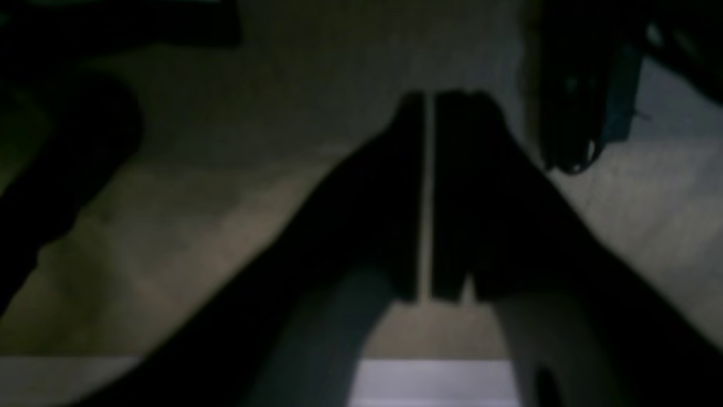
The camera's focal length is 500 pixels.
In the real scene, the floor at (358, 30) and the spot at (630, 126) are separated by 36.4 cm, point to point.
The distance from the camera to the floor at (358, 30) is 62.9 cm.
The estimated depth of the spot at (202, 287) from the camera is 102.2 cm.
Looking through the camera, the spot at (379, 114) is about 70.0 cm away.
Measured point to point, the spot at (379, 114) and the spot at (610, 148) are 32.8 cm apart.
